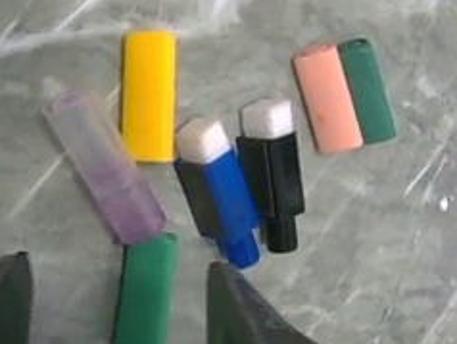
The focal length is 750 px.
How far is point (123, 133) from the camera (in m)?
0.179
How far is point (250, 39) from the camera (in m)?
0.203
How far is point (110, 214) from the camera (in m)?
0.180
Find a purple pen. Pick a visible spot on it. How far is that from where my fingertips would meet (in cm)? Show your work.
Where the fingertips would meet: at (119, 277), depth ≈ 14.9 cm
Purple pen: at (89, 139), depth ≈ 17.5 cm
Forward = object depth − fingertip depth = 17.5 − 14.9 = 2.6 cm
Right of the fingertips ≈ -0.8 cm
Down from the fingertips ≈ -2.9 cm
Total distance = √(forward² + right² + down²) = √(2.6² + (-0.8)² + (-2.9)²) = 4.0 cm
